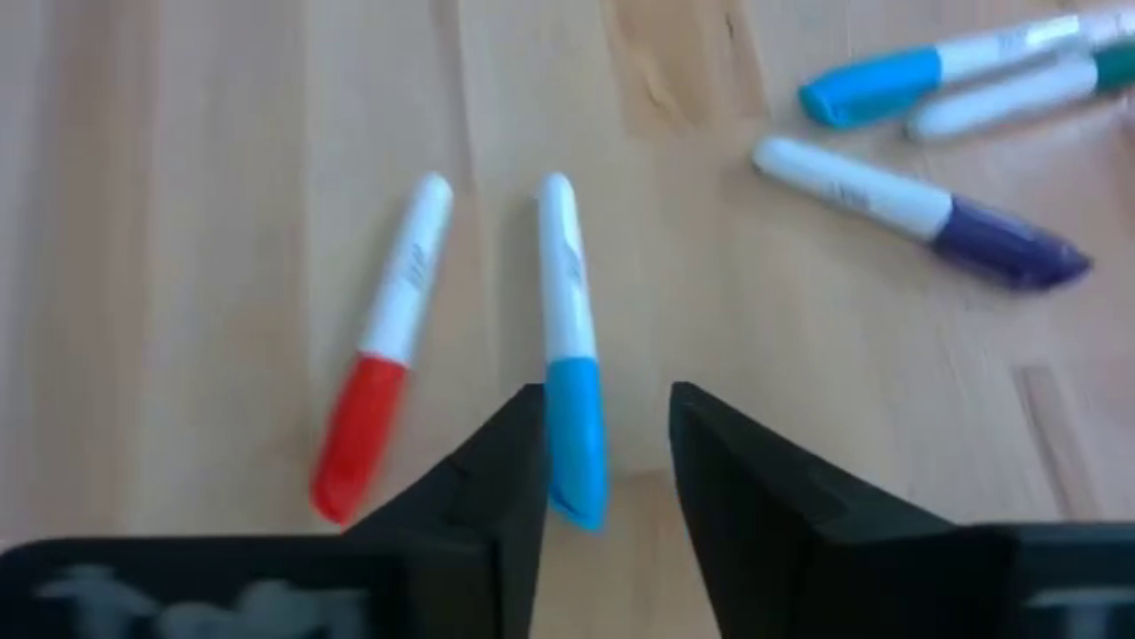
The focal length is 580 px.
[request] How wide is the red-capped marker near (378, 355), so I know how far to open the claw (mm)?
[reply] ~13 mm
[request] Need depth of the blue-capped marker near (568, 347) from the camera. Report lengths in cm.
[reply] ~13.8 cm
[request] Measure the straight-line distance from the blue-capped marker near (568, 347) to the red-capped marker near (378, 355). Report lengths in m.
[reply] ~0.046 m
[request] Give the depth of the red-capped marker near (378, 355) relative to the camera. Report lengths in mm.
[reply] ~140 mm
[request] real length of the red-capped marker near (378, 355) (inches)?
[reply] ~3.6 in
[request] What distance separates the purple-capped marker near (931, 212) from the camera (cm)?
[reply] ~14.6 cm
